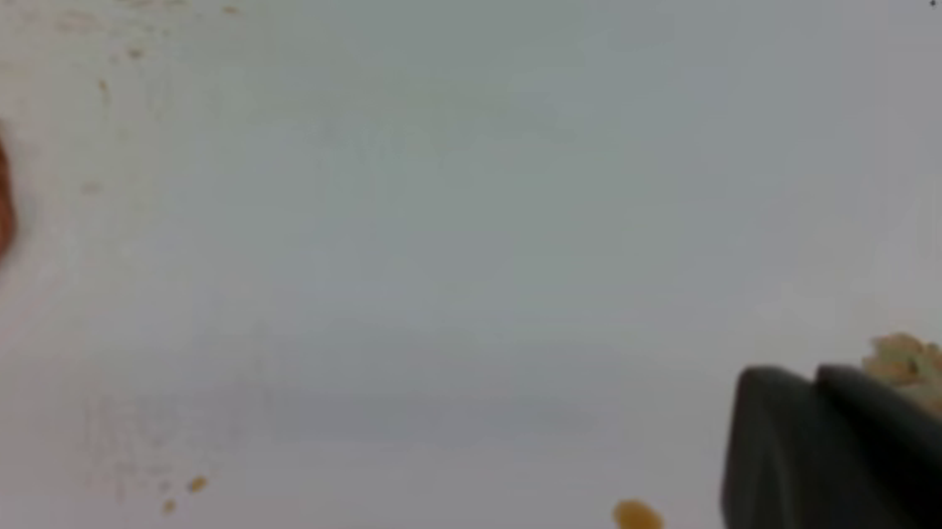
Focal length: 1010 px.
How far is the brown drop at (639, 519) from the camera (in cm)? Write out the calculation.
Actual size ~ 1.2 cm
Edge pixels: (614, 519), (663, 519)
Apparent size = 663 - 614 = 49 px
Depth = focal length * actual size / apparent size = 1010 * 1.2 / 49 = 24.7 cm
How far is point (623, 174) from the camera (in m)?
0.32
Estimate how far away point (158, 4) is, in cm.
37.5
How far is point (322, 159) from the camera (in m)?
0.32
